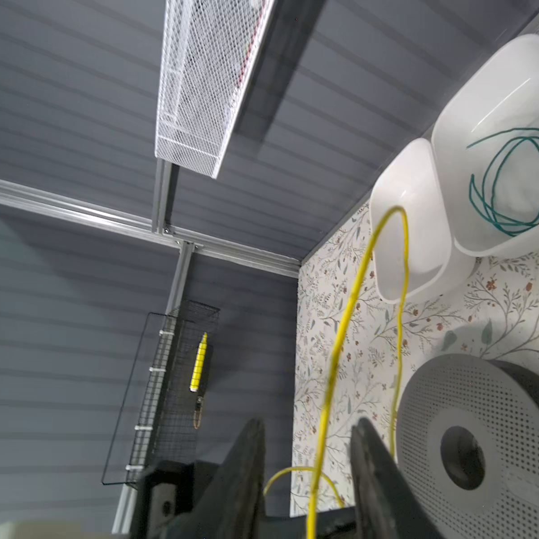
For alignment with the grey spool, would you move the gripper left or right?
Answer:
Right
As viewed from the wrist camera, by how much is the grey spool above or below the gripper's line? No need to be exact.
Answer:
Down 8 inches
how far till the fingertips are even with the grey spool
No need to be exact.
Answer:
Approx. 4 inches
